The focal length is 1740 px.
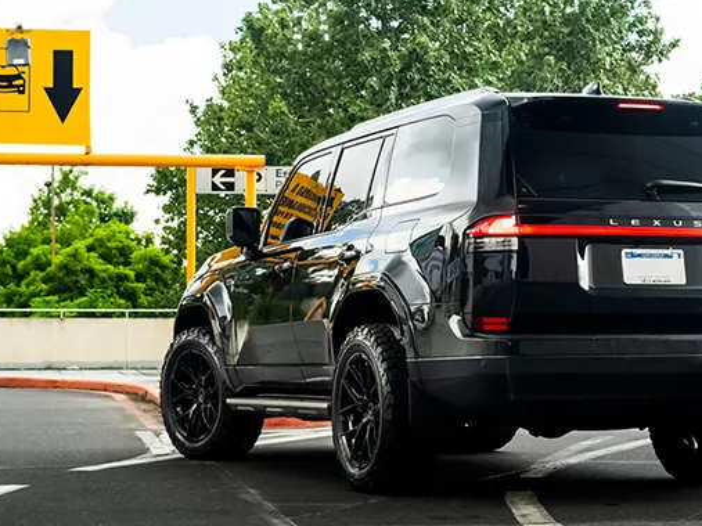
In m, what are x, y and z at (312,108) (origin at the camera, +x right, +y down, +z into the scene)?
(-1.16, -4.64, 52.41)

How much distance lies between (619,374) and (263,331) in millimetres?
3128

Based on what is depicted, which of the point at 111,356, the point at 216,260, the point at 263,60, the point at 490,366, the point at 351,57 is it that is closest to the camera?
the point at 490,366

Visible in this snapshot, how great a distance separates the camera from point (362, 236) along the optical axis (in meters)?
9.99

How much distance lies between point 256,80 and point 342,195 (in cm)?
5242

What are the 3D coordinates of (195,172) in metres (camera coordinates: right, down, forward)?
(-2.31, -1.36, 26.18)

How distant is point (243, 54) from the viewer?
6845 cm

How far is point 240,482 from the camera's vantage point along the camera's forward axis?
10.5 m

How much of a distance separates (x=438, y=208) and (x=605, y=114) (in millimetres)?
1027

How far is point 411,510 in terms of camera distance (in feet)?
28.9

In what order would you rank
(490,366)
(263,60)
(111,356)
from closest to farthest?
(490,366) → (111,356) → (263,60)

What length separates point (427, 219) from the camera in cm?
919

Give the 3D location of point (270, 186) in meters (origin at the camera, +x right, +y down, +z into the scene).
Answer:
(-1.15, -1.11, 25.16)

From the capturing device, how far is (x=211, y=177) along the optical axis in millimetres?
25961

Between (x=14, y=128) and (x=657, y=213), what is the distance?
1865 cm

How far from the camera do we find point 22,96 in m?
26.3

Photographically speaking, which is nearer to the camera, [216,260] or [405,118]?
[405,118]

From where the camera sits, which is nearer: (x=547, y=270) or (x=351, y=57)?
(x=547, y=270)

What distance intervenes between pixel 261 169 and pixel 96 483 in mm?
16515

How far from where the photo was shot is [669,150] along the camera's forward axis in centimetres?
928

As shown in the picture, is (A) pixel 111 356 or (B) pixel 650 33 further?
(B) pixel 650 33

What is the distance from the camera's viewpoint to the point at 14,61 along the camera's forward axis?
2623 centimetres

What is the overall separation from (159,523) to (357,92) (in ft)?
136
